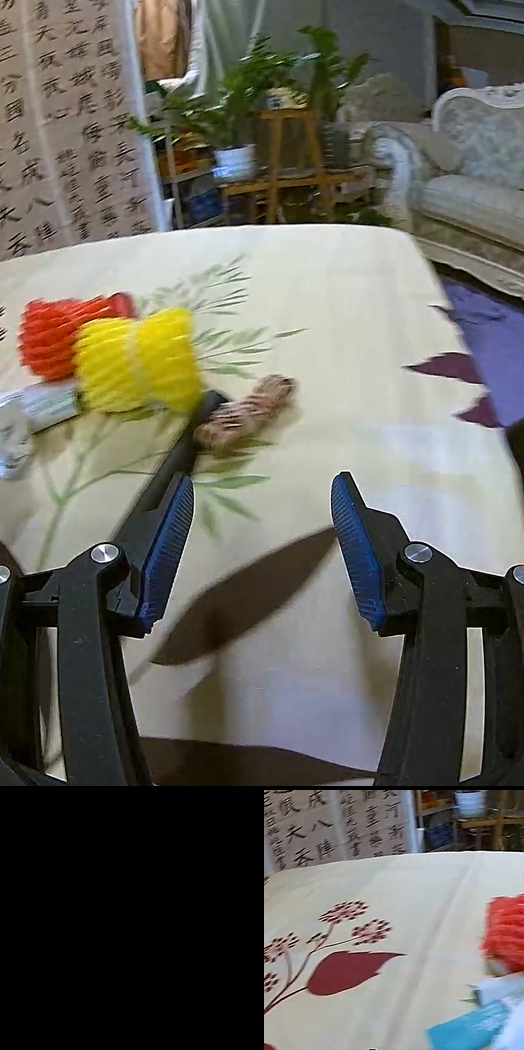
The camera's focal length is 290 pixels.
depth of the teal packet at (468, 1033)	5.8 inches
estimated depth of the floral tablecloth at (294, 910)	15.0 inches
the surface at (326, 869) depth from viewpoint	19.9 inches
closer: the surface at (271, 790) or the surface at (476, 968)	the surface at (476, 968)
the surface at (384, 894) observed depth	14.0 inches
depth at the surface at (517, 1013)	5.1 inches
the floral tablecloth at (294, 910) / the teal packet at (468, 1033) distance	12.0 inches
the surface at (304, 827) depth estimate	38.6 inches
